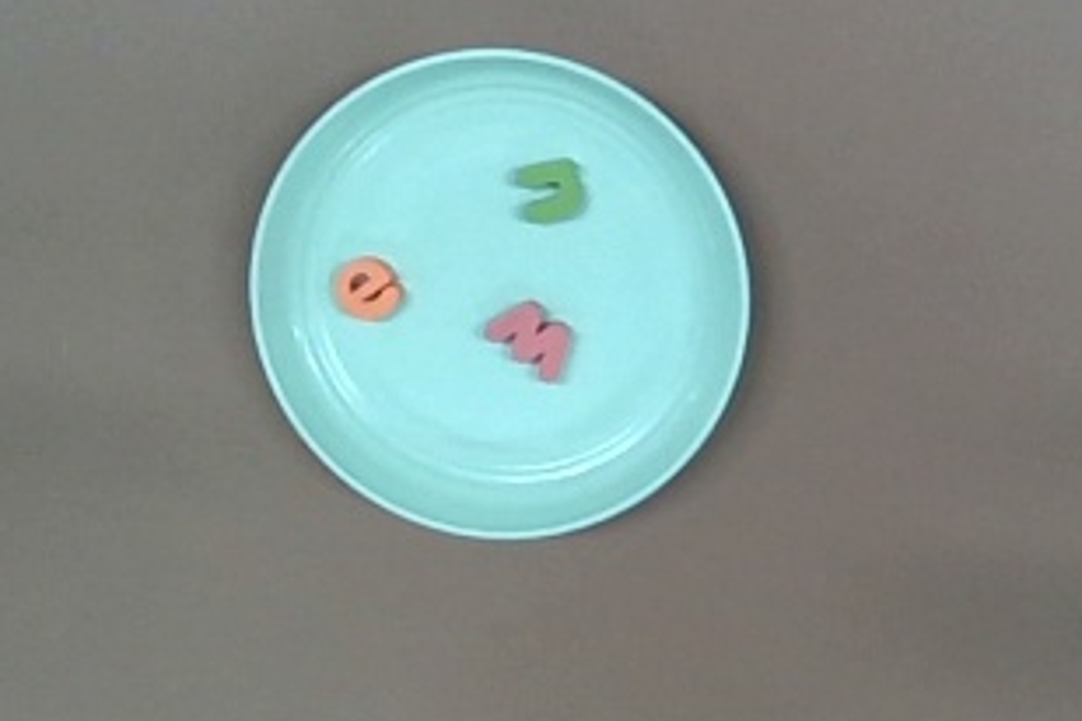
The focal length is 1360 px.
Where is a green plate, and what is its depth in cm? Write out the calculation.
Position in the image: (477, 463)
Endpoints: (250, 295), (751, 295)
Apparent span = 751 - 250 = 501 px
Physical span ~ 20.0 cm
Depth = focal length * physical span / apparent span = 1360 * 20.0 / 501 = 54.3 cm
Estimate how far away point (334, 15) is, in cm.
54.1
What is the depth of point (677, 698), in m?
0.60
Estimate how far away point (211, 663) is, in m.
0.60
